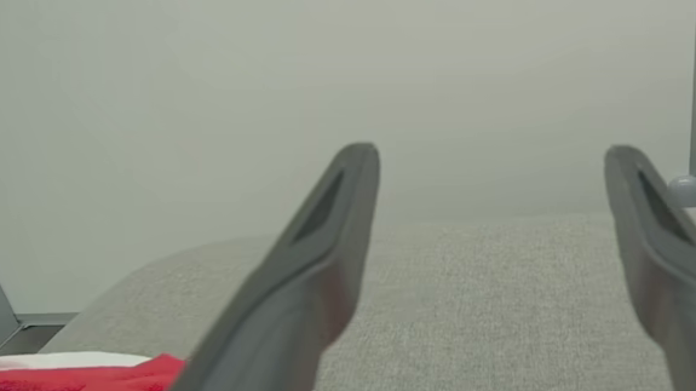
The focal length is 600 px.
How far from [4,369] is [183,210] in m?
0.472

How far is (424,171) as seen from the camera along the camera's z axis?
0.727m

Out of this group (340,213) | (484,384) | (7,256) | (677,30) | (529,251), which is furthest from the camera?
(7,256)

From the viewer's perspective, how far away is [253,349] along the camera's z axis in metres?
0.072

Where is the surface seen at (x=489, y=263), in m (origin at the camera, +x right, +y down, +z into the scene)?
(0.091, 0.046, 0.386)

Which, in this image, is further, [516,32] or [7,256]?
[7,256]

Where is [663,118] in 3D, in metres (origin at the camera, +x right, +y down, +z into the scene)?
(0.352, -0.083, 0.608)

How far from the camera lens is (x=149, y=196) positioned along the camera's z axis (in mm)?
850

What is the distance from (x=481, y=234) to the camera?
16.89 inches

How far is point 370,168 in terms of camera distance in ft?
0.323

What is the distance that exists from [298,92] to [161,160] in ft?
0.679

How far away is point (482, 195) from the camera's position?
72.2 centimetres

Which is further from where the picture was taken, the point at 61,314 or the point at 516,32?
the point at 61,314

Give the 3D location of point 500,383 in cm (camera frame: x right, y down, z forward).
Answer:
(7.3, 9.1, 29.0)

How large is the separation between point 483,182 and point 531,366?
0.436 meters

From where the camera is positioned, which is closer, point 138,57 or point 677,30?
point 677,30

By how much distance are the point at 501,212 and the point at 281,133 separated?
0.928 ft

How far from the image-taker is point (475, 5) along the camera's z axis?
1.991 feet

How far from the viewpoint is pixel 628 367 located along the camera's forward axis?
10.76 inches

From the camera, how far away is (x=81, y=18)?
0.742 metres

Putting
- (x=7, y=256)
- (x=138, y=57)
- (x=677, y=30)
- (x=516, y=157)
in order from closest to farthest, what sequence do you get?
1. (x=677, y=30)
2. (x=516, y=157)
3. (x=138, y=57)
4. (x=7, y=256)

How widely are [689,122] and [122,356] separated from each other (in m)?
0.573

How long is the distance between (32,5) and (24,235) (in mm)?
334
